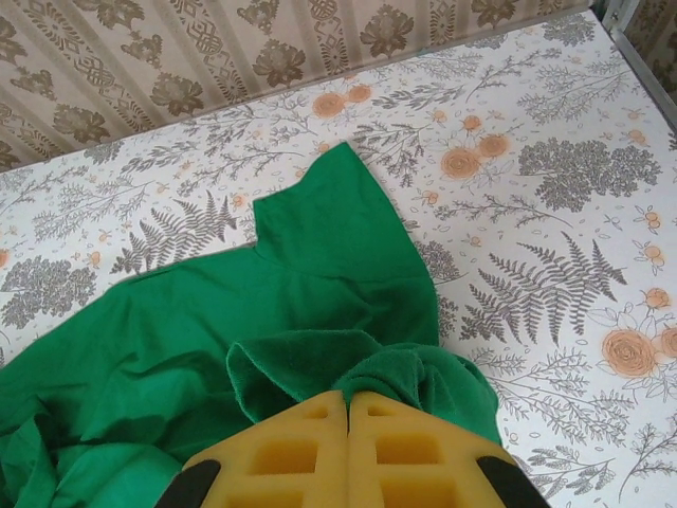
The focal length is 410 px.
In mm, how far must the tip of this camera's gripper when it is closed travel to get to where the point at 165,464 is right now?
316

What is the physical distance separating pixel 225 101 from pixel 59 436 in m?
0.43

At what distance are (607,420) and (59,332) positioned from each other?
533mm

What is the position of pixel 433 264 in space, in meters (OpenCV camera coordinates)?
(0.090, 0.010, 0.408)

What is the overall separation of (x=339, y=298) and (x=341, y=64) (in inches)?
12.96

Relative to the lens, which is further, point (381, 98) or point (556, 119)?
point (381, 98)

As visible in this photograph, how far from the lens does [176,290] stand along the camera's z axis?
0.44 m

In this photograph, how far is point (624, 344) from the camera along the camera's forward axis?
0.35 meters

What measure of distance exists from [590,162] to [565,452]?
0.28 meters

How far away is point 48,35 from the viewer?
44.2 centimetres

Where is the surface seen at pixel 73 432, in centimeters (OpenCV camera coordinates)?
(-25.7, 17.1, 39.2)

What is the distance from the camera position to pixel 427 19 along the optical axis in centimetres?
51.0

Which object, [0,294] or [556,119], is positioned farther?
[0,294]

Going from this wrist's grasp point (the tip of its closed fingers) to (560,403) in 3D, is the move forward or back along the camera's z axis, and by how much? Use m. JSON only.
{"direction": "forward", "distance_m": 0.247}

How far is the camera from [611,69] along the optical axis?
460 mm

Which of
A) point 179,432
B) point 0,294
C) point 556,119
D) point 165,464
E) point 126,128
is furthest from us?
point 126,128

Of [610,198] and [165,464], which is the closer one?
[165,464]

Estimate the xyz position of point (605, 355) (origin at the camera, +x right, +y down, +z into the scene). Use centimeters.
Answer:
(22.5, 8.6, 34.8)

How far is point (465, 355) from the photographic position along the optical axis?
36.9cm

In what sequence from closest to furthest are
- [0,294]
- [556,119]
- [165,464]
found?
[165,464] < [556,119] < [0,294]

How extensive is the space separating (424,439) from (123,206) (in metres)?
0.53

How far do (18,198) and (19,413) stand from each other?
11.64 inches

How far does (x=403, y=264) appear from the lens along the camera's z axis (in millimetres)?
401

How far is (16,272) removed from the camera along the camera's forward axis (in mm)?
497

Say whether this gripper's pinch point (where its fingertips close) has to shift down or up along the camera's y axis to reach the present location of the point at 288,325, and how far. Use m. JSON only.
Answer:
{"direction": "down", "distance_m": 0.034}

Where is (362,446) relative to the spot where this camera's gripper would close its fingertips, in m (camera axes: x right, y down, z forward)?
(0.002, -0.004, -0.026)

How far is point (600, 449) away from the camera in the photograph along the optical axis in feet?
1.06
